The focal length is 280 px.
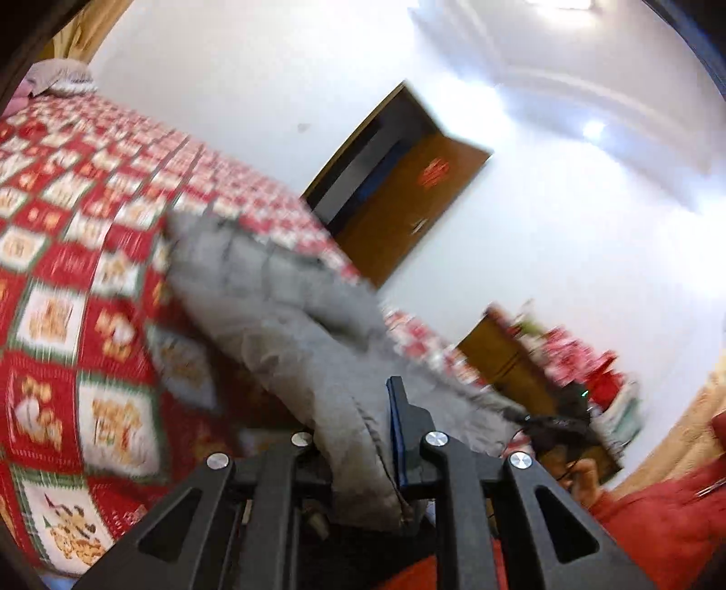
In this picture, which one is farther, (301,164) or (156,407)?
(301,164)

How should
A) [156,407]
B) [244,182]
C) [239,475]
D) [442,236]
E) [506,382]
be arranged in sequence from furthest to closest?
[442,236]
[506,382]
[244,182]
[156,407]
[239,475]

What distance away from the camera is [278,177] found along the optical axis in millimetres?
2309

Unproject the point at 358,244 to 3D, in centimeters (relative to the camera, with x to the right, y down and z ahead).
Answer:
(-8.5, -74.3, 311.5)

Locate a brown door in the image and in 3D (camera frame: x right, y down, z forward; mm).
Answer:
[409,200], at (459, -1163, 2770)

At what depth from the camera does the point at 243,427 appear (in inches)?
9.04

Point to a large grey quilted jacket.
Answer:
[272, 300]

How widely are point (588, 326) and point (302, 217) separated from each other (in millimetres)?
2021

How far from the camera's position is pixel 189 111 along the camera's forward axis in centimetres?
147.6

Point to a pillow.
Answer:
(59, 77)

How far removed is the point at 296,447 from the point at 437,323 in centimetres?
232.3

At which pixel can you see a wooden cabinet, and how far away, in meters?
(508, 359), 1.368 meters

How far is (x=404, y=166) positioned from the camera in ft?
9.659

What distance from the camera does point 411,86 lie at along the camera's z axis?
2166mm

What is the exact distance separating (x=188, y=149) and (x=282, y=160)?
1521 mm

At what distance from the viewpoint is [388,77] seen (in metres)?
2.021

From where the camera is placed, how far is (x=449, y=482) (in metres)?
0.062

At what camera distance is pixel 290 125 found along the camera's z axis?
201.7 cm

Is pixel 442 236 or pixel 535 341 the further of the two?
pixel 442 236

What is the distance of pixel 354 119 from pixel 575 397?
2778mm

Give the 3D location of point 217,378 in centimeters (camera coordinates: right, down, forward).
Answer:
(-15.3, 7.0, 25.4)
